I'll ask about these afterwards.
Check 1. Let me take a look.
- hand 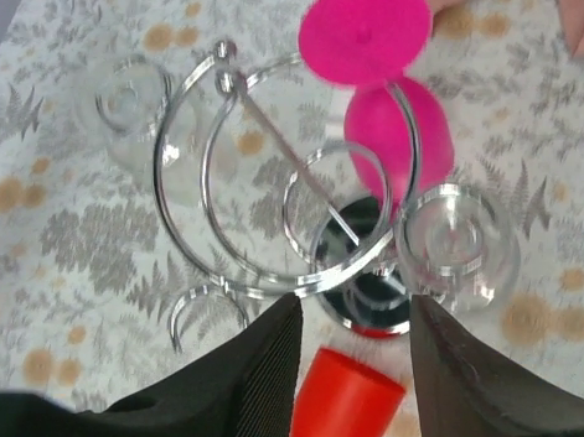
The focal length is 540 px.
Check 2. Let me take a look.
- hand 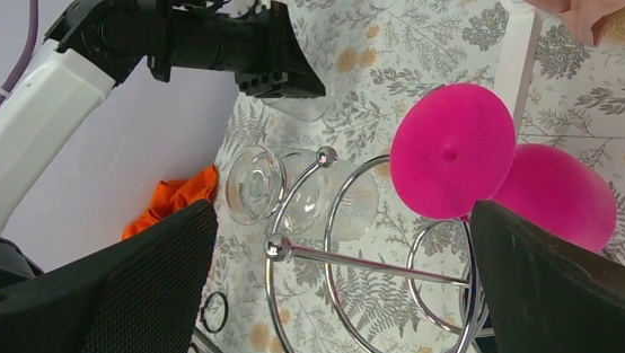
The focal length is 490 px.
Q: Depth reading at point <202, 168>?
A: 91.3 centimetres.
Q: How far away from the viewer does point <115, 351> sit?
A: 9.1 centimetres.
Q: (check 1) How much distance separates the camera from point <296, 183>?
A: 55.9 centimetres.
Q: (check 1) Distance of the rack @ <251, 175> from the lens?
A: 58.3 centimetres.
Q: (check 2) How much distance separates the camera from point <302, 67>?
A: 57.2 centimetres.
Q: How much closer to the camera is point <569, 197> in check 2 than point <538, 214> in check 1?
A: 16.9 centimetres.
